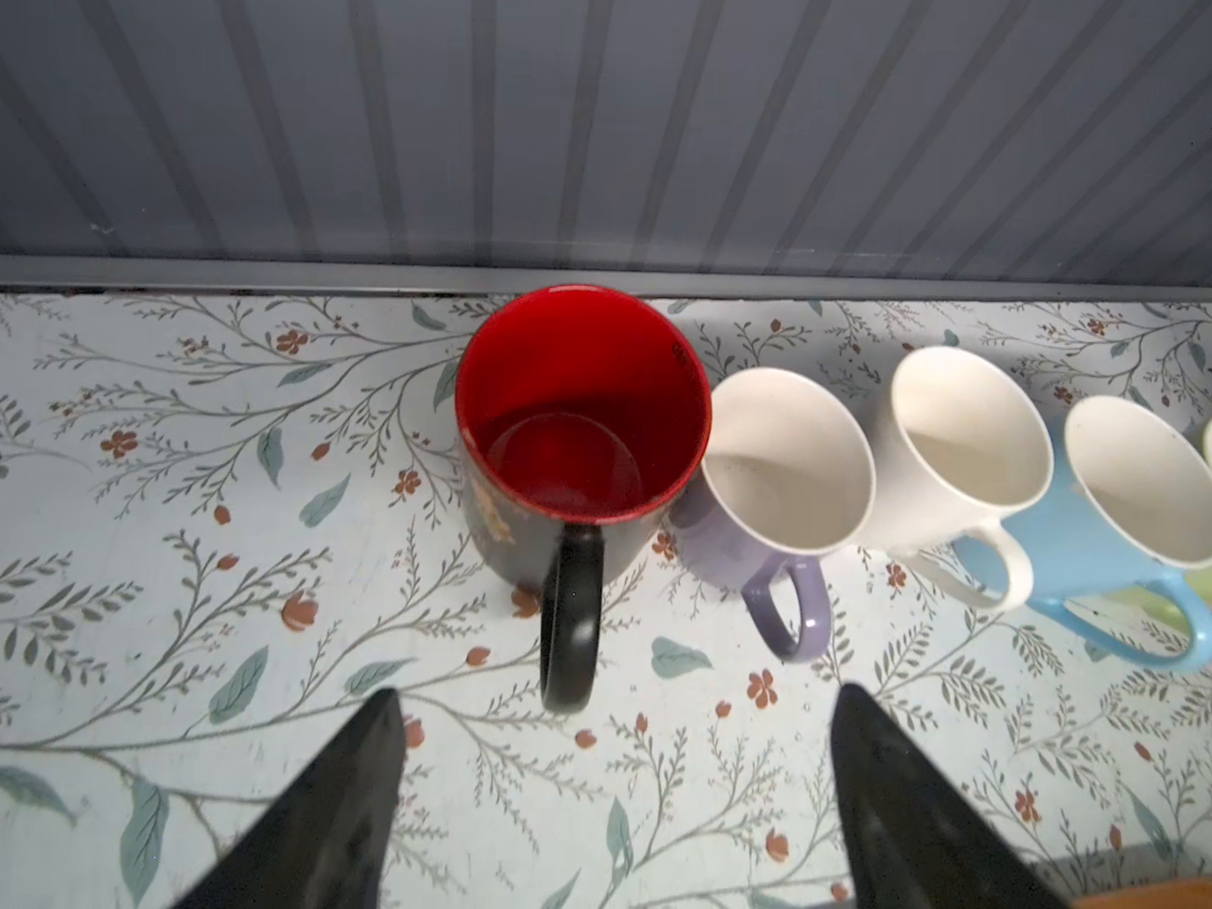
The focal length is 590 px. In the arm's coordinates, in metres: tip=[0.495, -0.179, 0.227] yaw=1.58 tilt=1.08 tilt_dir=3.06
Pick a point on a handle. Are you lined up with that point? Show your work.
Handle: pixel (572, 606)
Spot straight below the gripper: (530, 790)
Offset right in the picture: about 0.004 m
Offset up in the picture: about 0.046 m
Picture right, in the arm's axes = (cos(yaw), sin(yaw)) = (cos(1.58), sin(1.58)) = (-0.009, 1.000)
Picture up, in the arm's axes = (-sin(yaw), cos(yaw)) = (-1.000, -0.009)
Move = offset right * picture right + offset up * picture up = 0.004 * (-0.009, 1.000) + 0.046 * (-1.000, -0.009) = (-0.046, 0.004) m
Goal = tip + move = (0.495, -0.179) + (-0.046, 0.004) = (0.449, -0.175) m
Distance to move = sqrt((-0.046)^2 + 0.004^2) = 0.046 m
Lined up (within 0.02 m)? 0.046 >= 0.02, so no
